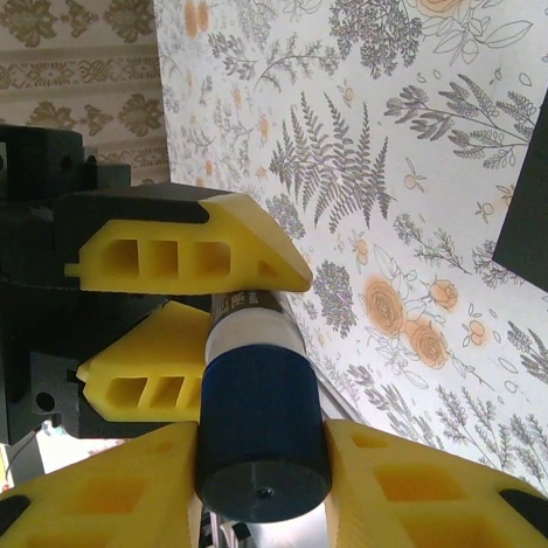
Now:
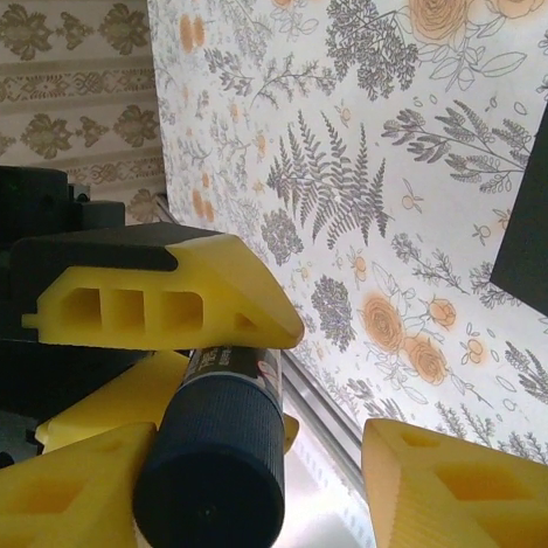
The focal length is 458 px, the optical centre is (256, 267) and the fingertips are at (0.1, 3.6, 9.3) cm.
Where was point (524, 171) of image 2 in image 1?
[528, 144]
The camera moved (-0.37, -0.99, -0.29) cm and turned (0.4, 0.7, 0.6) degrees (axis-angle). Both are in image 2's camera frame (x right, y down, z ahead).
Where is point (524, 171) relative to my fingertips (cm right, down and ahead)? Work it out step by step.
In image 1: (528, 144)
Lens distortion: small
Without the rotation = (528, 144) rotated by (-0.4, -0.7, -0.6) degrees = (519, 145)
Shift in y = 145 - 171 = -26 px
Pixels from centre = 145 - 267 = -122 px
Depth = (focal length * move down - pixels from centre * move ahead) / shift = (458 * (-0.99) - (-122) * (-0.29)) / (-26) = (-453.42 - 35.38) / (-26) = -488.8 / (-26) = 18.8 cm
Right of the camera = (x - centre x) * depth / focal length = (524 - 256) * 18.8 / 458 = 11.0 cm
Down from the camera = (y - centre y) * depth / focal length = (171 - 267) * 18.8 / 458 = -3.9 cm
From the fingertips = (right, down, depth) - fingertips = (11.0, -3.9, 18.8) - (0.1, 3.6, 9.3) = (10.9, -7.5, 9.5) cm
Is that point where the fingertips would close? no
